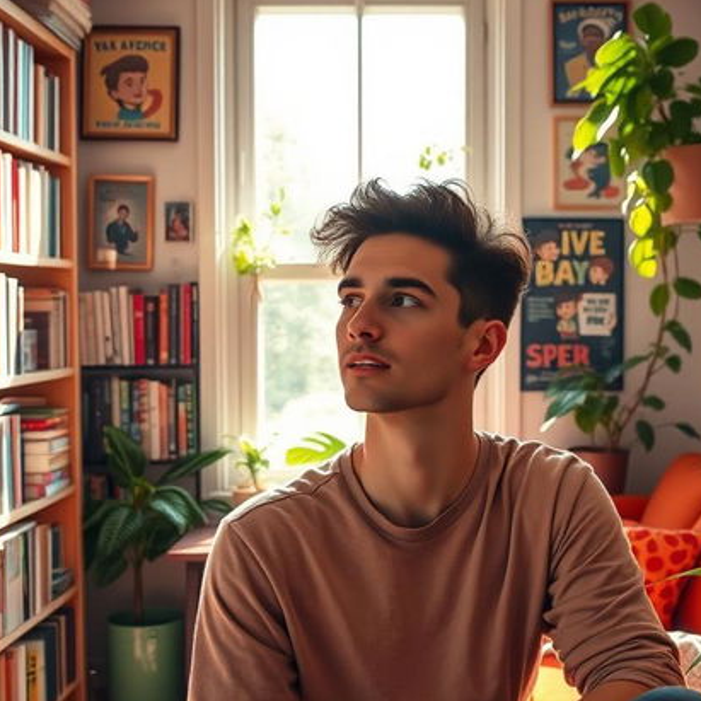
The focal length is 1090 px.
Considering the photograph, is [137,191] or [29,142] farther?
[137,191]

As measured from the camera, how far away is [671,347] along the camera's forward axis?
399 cm

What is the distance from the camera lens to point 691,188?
338cm

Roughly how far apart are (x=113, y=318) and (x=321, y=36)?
4.29ft

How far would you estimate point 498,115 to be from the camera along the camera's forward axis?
4.05m

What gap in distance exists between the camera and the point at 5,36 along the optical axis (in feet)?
10.4

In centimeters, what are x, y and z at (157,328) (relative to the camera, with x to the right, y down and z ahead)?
(-69, -8, 399)

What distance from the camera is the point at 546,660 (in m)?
2.90

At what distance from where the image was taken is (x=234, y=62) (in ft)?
13.6

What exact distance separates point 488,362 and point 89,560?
8.09 feet

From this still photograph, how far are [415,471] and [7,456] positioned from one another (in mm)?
1895

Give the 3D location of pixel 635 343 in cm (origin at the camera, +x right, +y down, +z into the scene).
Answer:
(106, -3, 399)

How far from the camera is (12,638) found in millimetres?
3103

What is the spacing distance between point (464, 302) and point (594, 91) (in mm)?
1973

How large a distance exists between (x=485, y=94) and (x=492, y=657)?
296 cm

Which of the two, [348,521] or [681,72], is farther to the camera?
[681,72]

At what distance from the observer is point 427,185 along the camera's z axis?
1.73m

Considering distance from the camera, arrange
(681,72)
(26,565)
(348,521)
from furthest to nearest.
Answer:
(681,72)
(26,565)
(348,521)

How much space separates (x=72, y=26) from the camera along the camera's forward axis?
11.8ft

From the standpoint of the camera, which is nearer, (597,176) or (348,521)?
(348,521)

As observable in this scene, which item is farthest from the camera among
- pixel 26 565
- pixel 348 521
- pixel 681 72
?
pixel 681 72

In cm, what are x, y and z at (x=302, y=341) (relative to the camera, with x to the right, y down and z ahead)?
(-18, -3, 416)

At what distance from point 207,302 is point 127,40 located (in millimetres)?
992
